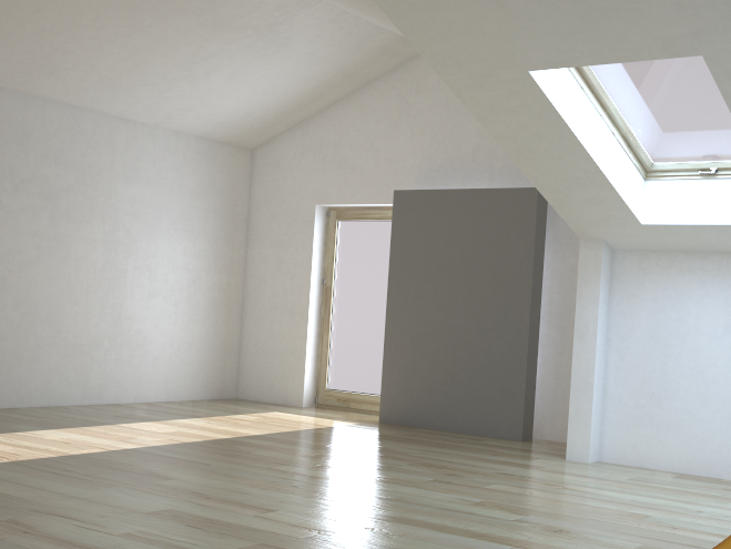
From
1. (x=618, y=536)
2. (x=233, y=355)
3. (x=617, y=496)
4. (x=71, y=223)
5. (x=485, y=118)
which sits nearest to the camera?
(x=618, y=536)

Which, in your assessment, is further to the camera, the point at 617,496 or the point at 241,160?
the point at 241,160

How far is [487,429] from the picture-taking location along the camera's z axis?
8.72 meters

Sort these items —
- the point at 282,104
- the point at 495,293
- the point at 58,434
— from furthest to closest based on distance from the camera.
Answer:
the point at 282,104 > the point at 495,293 > the point at 58,434

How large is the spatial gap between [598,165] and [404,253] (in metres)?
3.34

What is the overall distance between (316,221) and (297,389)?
1.80 m

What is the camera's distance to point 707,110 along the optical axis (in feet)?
19.9

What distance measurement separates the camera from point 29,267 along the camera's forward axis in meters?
9.30

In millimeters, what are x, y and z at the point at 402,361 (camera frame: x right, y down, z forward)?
(349, 824, 9395)

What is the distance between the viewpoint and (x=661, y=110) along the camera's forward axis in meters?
6.24

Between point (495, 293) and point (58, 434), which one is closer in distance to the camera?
point (58, 434)

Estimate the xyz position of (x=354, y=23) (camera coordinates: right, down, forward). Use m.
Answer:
(-0.08, -2.27, 9.15)

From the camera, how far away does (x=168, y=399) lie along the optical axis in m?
10.5

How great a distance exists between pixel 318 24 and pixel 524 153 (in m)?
3.23

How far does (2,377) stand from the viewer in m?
9.13

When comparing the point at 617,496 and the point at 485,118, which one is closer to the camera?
the point at 617,496

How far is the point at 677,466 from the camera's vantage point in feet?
23.0

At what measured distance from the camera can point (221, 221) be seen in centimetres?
1099

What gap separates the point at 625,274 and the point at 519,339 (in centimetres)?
145

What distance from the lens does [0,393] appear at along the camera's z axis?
9.11 meters

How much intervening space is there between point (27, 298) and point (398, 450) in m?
3.84

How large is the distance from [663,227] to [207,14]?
4227 mm

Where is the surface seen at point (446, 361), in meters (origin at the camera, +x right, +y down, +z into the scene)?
(0.75, 0.80, 9.07)
